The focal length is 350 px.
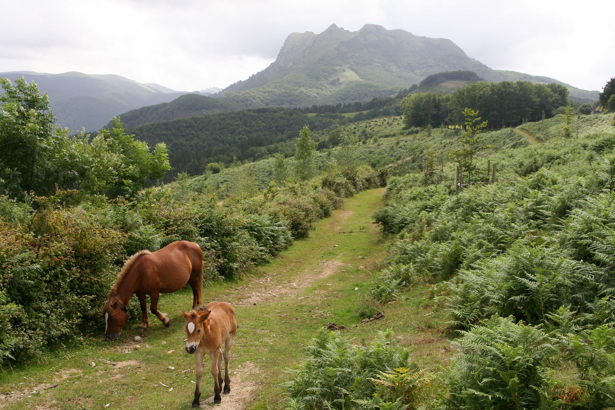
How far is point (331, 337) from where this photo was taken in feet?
22.2

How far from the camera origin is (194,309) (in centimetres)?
589

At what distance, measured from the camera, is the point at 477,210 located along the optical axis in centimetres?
1494

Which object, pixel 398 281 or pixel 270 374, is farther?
pixel 398 281

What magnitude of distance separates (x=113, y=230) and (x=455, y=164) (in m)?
30.7

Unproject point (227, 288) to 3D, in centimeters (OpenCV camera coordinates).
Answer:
(-312, 327, 1364)

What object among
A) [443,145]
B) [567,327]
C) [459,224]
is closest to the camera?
[567,327]

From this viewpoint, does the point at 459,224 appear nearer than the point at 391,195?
Yes

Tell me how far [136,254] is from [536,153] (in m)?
24.4

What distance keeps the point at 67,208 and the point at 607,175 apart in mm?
16812

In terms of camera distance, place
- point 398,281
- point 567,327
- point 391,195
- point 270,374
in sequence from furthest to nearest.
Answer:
point 391,195, point 398,281, point 270,374, point 567,327

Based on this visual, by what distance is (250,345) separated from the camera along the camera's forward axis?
8953mm

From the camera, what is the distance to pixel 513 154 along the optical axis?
29.6 m

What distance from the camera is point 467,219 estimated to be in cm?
1456

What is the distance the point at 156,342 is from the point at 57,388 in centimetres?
245

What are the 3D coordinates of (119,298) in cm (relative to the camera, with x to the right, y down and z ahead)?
(-459, 229, 852)

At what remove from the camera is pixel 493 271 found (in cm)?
770

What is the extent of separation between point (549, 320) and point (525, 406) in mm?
2792

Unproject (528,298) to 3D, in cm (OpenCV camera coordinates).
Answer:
(416, 176, 655)

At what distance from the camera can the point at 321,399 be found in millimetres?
5195

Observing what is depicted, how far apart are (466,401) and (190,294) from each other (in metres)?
10.1

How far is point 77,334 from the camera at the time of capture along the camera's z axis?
8.20 metres

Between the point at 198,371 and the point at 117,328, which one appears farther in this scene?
the point at 117,328
